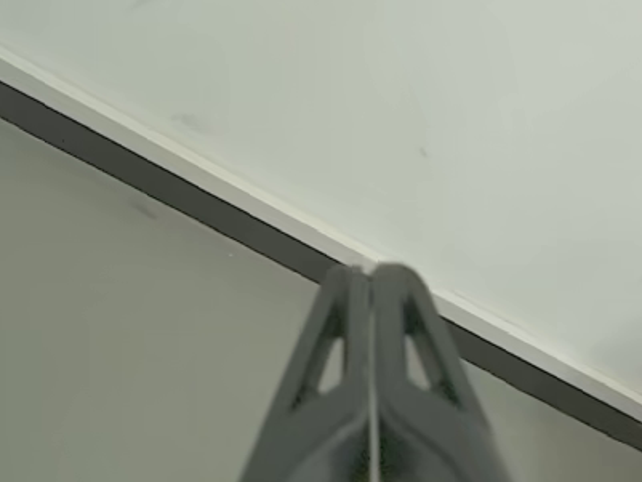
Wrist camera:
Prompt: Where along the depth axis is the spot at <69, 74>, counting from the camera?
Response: 0.705 meters.

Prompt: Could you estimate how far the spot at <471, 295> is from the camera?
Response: 0.814 meters.

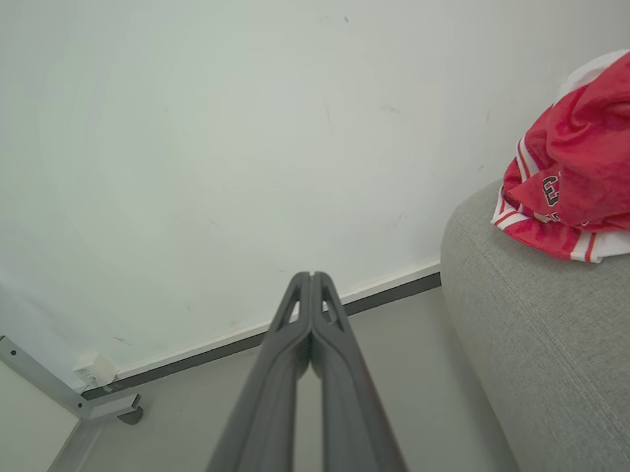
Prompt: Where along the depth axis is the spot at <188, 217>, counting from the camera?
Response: 0.701 meters.

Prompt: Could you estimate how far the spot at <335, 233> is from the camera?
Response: 0.709 meters.

